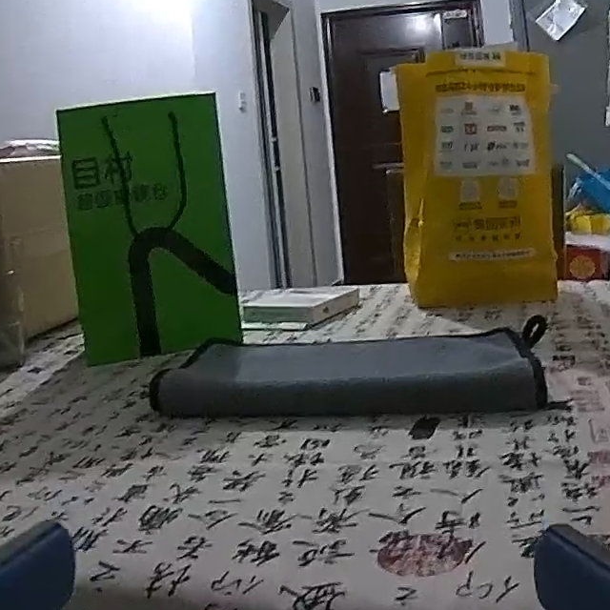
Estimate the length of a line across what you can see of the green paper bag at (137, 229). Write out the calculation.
Real size: about 16.8 cm
Opposite edges: (70, 237), (228, 219)
Size in the image = sqrt((228 - 70)^2 + (237 - 219)^2) = 159 px
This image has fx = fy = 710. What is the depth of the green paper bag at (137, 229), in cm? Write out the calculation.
Distance from the camera = focal length * real size / size in the image = 710 * 16.8 / 159 = 75.0 cm
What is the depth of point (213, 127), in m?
0.71
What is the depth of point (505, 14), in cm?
449.4
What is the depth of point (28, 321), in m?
0.84
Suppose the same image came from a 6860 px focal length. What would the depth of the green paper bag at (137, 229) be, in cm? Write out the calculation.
Distance from the camera = focal length * real size / size in the image = 6860 * 16.8 / 159 = 724.8 cm
